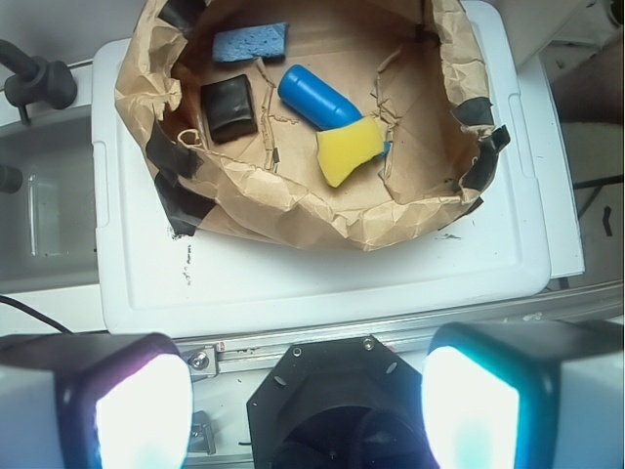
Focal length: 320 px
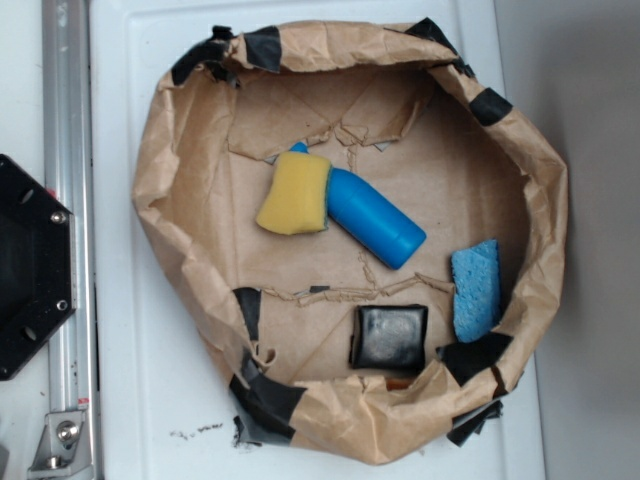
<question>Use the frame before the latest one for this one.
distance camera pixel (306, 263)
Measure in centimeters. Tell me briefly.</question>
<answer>About 26.8 cm from the camera.</answer>
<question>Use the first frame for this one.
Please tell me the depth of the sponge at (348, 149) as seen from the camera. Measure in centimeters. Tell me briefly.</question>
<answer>Around 23.8 cm.</answer>
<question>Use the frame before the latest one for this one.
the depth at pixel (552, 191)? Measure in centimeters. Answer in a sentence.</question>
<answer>I'd estimate 27.4 cm.</answer>
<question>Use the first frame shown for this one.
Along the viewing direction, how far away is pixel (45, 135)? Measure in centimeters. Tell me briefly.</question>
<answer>29.1 cm.</answer>
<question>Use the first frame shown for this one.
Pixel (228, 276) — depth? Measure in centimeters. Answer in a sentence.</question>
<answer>Its depth is about 26.8 cm.</answer>
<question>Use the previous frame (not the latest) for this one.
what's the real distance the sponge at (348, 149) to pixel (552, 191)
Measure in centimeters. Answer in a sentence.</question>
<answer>It's about 19.6 cm.</answer>
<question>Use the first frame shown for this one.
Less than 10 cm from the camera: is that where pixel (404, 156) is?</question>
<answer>no</answer>
